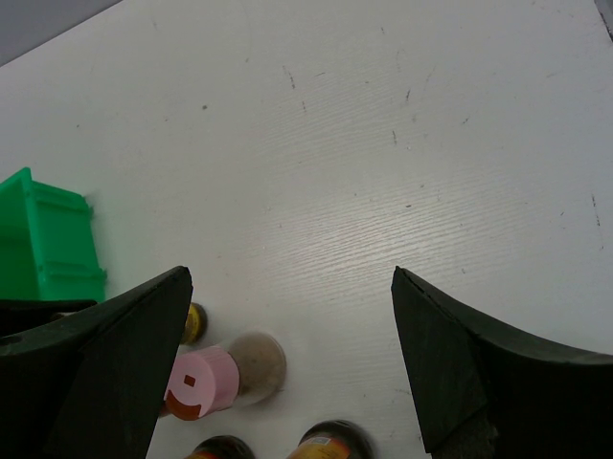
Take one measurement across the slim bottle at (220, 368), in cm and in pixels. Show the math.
True size ≈ 4.7 cm
Edges: (213, 346), (233, 405)
Size in the image = √((233 - 213)² + (405 - 346)²) = 62 px
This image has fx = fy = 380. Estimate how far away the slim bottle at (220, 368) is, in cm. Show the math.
Distance = focal length × true size / size in the image = 380 × 4.7 / 62 = 28.8 cm
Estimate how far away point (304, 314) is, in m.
0.358
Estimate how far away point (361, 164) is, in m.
0.363
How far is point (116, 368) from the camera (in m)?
0.089
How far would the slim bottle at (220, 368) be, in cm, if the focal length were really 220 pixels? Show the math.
Distance = focal length × true size / size in the image = 220 × 4.7 / 62 = 16.7 cm
